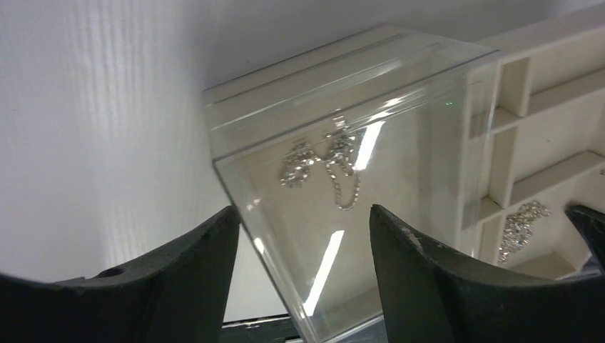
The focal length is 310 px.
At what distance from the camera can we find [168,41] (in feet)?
0.596

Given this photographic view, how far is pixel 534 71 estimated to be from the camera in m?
0.175

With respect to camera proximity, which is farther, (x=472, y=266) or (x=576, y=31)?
(x=576, y=31)

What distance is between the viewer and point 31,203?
20.3cm

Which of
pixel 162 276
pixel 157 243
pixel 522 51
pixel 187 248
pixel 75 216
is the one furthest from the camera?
pixel 157 243

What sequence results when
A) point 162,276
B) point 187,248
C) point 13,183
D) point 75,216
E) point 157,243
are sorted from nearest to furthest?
point 162,276, point 187,248, point 13,183, point 75,216, point 157,243

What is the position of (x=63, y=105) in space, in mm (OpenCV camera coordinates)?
(-145, -40, 181)

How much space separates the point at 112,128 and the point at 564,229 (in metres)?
0.359

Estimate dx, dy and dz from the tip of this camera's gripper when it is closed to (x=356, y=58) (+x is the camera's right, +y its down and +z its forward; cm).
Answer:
(3.1, -8.7, 3.6)

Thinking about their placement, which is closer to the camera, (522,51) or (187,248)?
(187,248)

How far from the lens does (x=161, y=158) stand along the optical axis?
217 mm

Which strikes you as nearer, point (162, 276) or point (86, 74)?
point (162, 276)

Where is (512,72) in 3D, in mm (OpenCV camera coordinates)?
(116, -56, 172)

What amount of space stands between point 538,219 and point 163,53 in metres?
0.301

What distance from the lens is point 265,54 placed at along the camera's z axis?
0.669 feet

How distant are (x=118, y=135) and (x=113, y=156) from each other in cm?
1.6

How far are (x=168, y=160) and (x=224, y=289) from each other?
0.433ft

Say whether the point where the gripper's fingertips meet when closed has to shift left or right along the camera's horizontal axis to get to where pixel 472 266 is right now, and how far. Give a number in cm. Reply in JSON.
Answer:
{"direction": "right", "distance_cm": 4.3}

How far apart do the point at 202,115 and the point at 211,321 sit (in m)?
0.145

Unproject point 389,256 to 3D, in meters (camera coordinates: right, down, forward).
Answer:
(0.030, 0.030, 0.111)

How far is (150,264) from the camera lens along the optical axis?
79 millimetres

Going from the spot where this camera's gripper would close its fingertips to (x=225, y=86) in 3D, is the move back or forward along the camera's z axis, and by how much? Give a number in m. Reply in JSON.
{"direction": "forward", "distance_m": 0.049}

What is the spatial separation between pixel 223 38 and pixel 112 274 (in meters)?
0.159

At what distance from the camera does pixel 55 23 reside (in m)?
0.161

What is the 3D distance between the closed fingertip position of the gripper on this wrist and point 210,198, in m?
0.122

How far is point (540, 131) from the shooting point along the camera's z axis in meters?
0.203

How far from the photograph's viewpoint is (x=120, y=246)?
0.792ft
